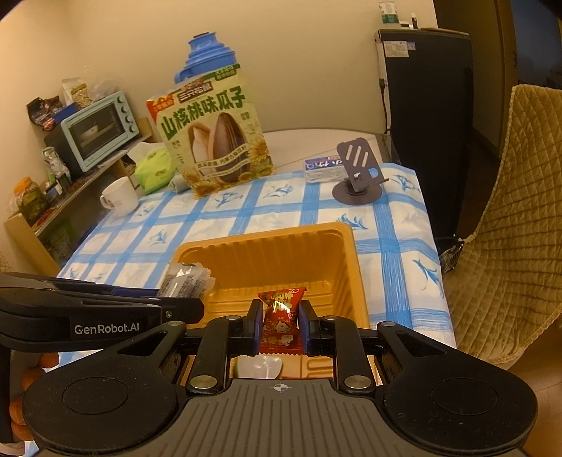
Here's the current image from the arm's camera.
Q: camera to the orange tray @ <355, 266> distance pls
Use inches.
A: It's roughly 9.5 inches from the lens.
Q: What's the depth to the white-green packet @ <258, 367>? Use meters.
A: Around 0.235 meters.
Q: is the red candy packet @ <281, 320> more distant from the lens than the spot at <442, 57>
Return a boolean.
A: false
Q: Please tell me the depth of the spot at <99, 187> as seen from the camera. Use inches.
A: The camera is 48.4 inches from the spot at <99, 187>.
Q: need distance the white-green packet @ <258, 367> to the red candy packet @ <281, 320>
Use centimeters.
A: Best guess: 13.1 centimeters.
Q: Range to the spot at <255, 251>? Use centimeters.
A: The camera is 31.3 centimeters from the spot at <255, 251>.
